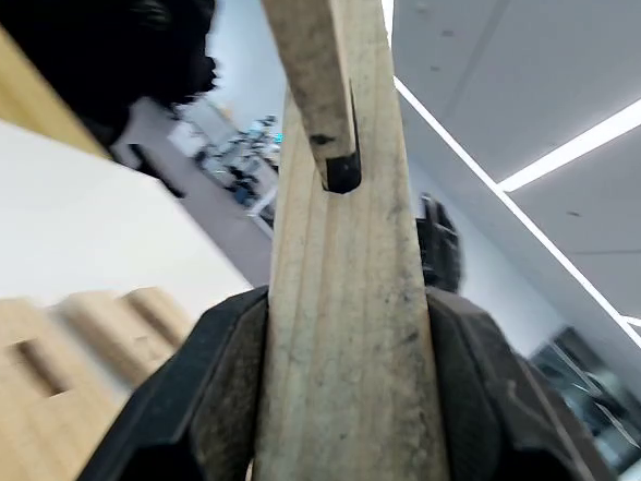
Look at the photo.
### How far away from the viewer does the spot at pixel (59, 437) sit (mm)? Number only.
164

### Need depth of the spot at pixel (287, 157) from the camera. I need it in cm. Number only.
10.3

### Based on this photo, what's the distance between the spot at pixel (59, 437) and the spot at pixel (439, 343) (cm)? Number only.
19.7

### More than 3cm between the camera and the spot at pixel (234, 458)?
Yes

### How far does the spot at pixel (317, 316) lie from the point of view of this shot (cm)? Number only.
7.8

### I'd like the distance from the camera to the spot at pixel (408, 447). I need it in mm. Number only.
63

